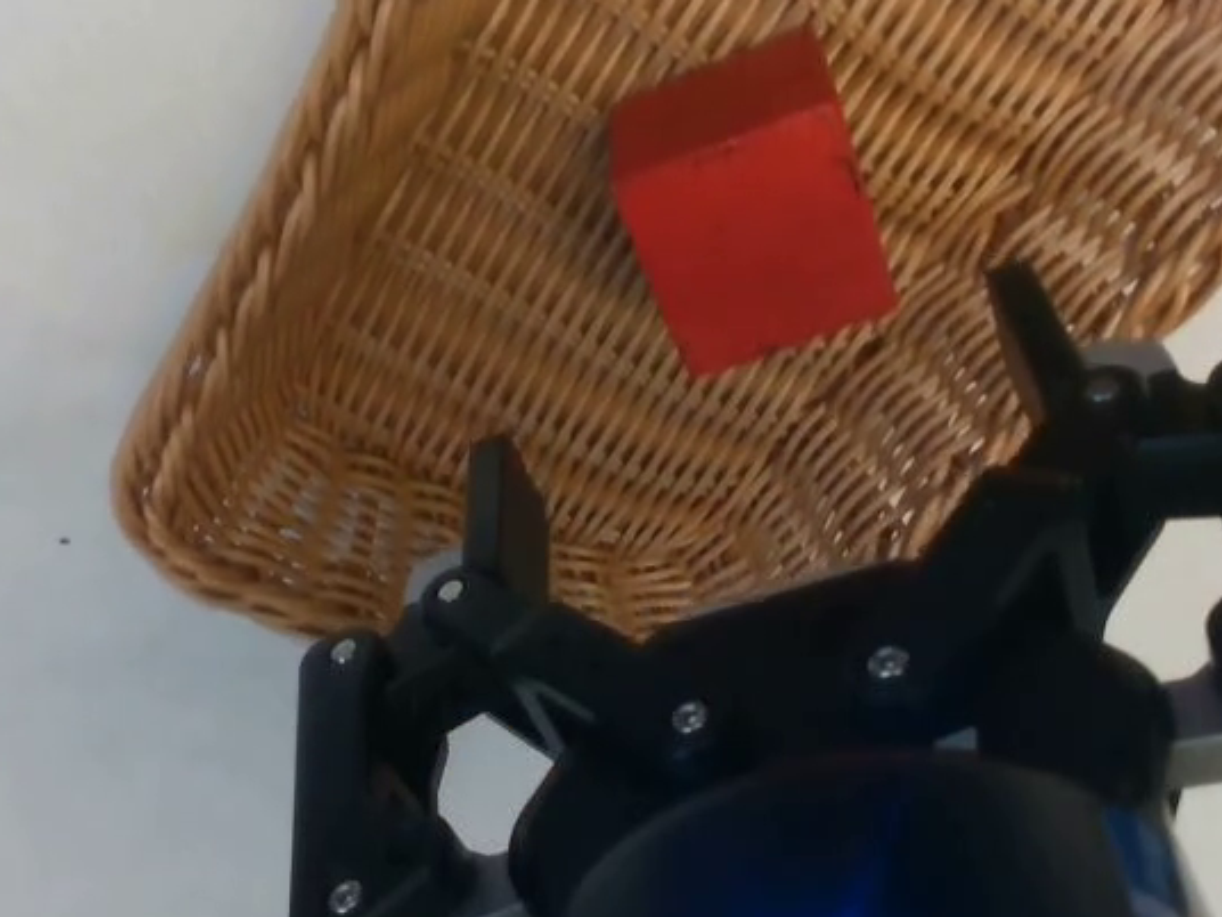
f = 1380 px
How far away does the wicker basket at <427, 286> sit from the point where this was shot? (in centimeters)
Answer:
approx. 35.4 centimeters
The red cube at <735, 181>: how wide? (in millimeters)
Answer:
approx. 47 millimeters
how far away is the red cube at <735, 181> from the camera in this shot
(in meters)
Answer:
approx. 0.281 meters
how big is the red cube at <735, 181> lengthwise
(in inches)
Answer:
approx. 2.6 inches
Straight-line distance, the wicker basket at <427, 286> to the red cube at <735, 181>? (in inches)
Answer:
approx. 4.0 inches
